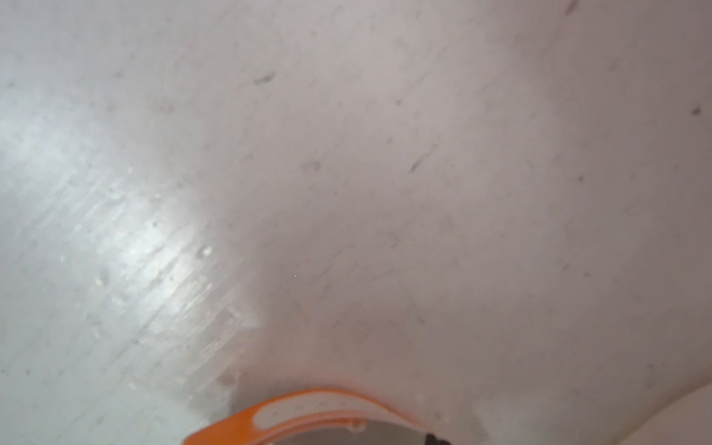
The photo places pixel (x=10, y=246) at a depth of 3 in.
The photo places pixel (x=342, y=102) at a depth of 3 in.
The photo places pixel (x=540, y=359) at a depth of 4 in.
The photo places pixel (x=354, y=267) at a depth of 3 in.
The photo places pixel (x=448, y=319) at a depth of 4 in.
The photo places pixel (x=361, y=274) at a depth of 3 in.
